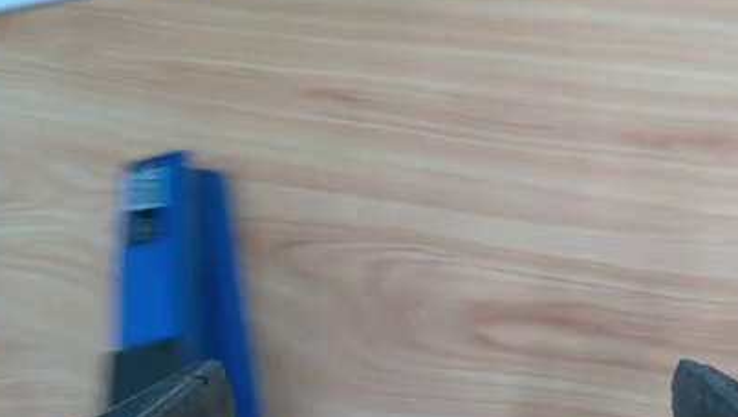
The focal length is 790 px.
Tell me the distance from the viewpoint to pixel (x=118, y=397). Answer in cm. 24.9 cm
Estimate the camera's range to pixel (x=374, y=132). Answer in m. 0.324 m
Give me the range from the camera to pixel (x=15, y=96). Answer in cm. 38.4 cm
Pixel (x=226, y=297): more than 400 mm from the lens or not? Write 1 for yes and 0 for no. 0
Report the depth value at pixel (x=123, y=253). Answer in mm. 284 mm
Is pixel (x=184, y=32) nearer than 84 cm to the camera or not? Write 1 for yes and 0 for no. 1
